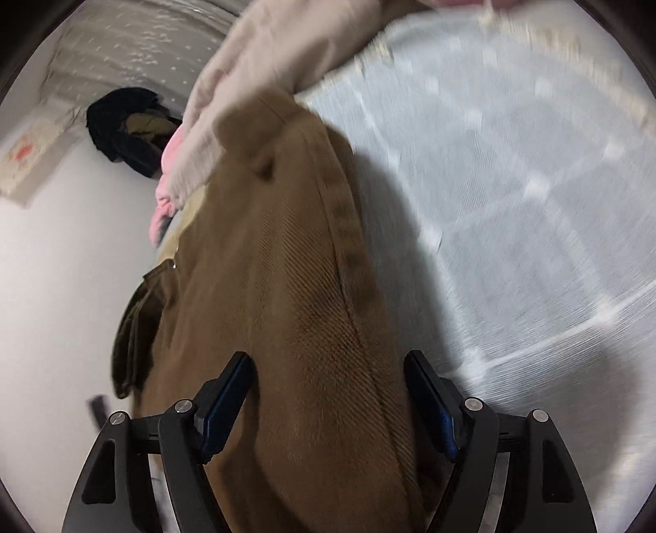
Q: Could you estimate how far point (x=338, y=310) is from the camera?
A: Approximately 3.7 inches.
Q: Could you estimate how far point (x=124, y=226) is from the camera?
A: Approximately 50.6 inches.
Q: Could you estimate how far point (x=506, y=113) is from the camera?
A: Approximately 4.0 inches.
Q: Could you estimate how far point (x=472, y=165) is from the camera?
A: Approximately 4.5 inches.
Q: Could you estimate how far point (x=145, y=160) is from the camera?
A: Approximately 53.0 inches.
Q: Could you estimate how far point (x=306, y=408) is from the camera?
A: Approximately 3.3 inches.
